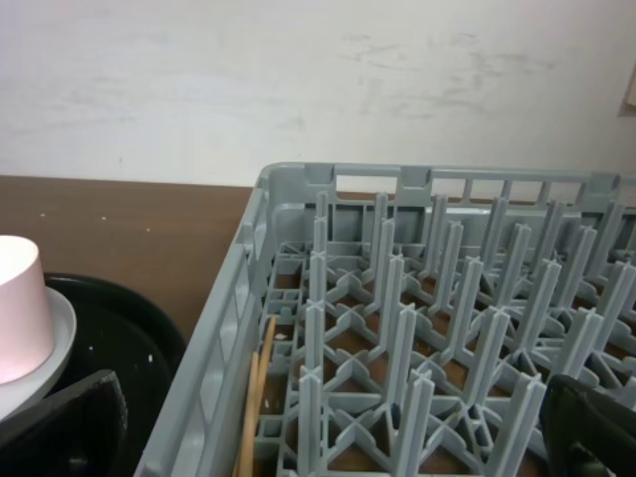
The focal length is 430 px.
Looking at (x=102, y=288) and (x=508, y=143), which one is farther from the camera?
(x=508, y=143)

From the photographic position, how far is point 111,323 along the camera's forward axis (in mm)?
358

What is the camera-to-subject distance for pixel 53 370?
0.299m

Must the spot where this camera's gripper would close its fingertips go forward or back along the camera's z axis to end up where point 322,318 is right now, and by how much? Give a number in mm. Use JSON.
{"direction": "forward", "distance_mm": 157}

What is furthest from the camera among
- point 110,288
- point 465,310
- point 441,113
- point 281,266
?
point 441,113

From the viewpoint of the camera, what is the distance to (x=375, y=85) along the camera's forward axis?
0.554 metres

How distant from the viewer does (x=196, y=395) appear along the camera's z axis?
0.195 m

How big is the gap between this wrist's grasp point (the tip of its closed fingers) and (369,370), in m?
0.235

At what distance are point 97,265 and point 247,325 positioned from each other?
0.244m

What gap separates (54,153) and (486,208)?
60.4 cm

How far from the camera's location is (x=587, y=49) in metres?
0.511

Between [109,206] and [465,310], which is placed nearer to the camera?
[465,310]

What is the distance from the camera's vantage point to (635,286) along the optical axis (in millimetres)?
353

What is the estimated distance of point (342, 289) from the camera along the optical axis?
0.393m

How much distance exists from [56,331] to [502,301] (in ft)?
1.207

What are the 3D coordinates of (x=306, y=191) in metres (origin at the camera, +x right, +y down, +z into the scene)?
(-0.011, -0.049, 0.448)

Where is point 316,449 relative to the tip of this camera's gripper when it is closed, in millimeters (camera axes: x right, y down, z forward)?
(-3, 77, 131)

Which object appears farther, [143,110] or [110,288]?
[143,110]

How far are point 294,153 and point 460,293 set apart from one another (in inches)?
14.26

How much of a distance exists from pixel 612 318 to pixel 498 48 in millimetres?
358

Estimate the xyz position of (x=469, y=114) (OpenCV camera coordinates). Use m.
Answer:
(0.201, -0.164, 0.561)

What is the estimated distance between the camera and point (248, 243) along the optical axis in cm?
30.5

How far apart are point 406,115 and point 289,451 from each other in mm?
449

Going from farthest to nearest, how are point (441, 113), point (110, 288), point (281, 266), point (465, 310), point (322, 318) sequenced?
point (441, 113), point (281, 266), point (110, 288), point (465, 310), point (322, 318)

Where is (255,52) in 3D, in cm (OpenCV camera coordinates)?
(-8.0, -23.8, 54.7)

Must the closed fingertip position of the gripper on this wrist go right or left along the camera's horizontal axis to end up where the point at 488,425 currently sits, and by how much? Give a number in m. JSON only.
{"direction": "right", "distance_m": 0.109}

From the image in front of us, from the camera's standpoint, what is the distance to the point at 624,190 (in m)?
0.438
